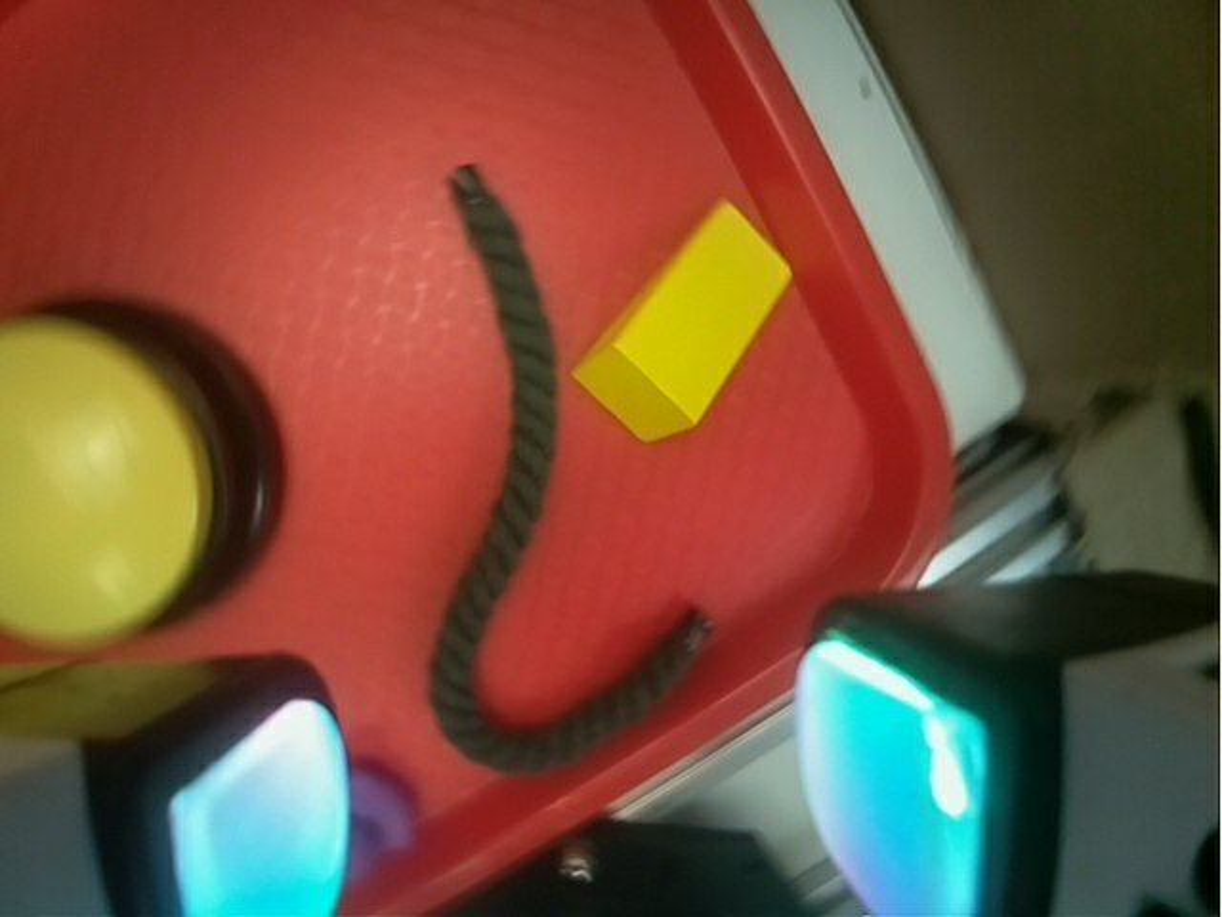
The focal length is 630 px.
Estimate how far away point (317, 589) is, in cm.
19.2
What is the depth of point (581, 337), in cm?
19.4
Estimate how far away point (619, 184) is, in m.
0.187
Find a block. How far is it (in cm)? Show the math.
Position in the image: (659, 367)
Edges: (617, 417), (769, 242)
Span in pixels = √((769 − 617)² + (417 − 242)²) = 232 px
Physical span ≈ 7.0 cm
Distance = focal length × physical span / span in pixels = 630 × 7.0 / 232 = 19.0 cm
